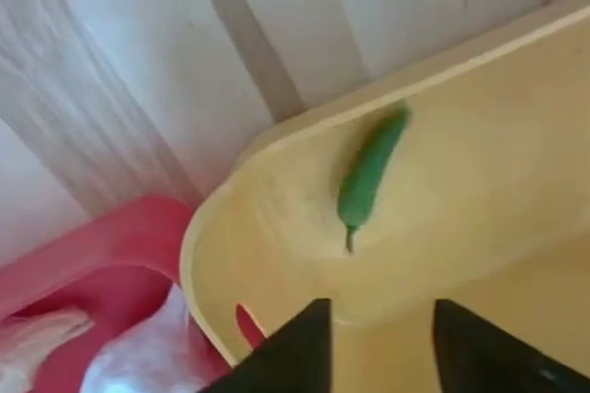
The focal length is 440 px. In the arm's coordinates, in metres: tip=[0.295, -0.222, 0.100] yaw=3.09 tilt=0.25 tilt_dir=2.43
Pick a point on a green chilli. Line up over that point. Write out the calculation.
Green chilli: pixel (368, 169)
Going straight down, the gripper lands at: (322, 183)
Gap right in the image ≈ 0.020 m
Gap up in the image ≈ 0.008 m
Image right, in the arm's axes = (cos(yaw), sin(yaw)) = (cos(3.09), sin(3.09)) = (-0.999, 0.052)
Image up, in the arm's axes = (-sin(yaw), cos(yaw)) = (-0.052, -0.999)
Move = gap right × image right + gap up × image up = 0.020 × (-0.999, 0.052) + 0.008 × (-0.052, -0.999) = (-0.020, -0.007) m
Target = tip + move = (0.295, -0.222) + (-0.020, -0.007) = (0.275, -0.229) m
Distance to move = √((-0.020)² + (-0.007)²) = 0.021 m
Already lined up (within 0.02 m)? 0.021 ≥ 0.02, so no
